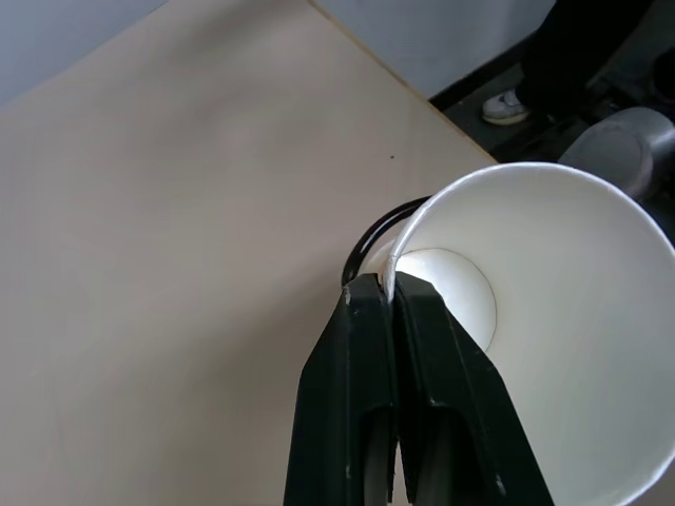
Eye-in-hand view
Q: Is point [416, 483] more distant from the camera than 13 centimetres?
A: no
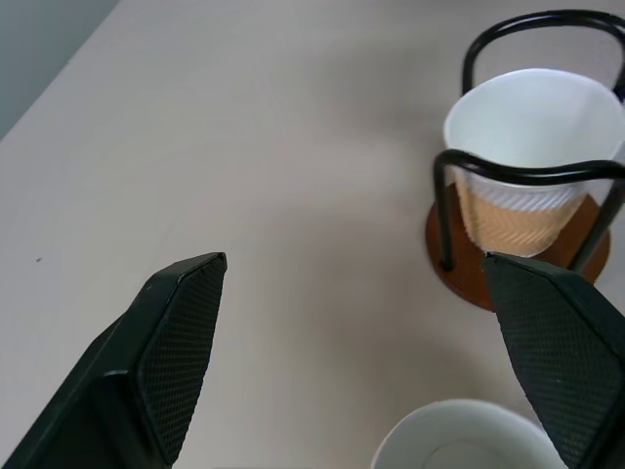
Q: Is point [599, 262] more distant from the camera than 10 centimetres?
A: yes
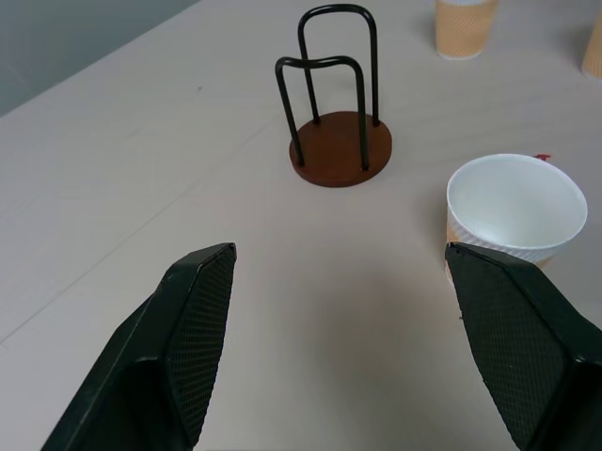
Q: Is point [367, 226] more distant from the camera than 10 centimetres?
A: yes
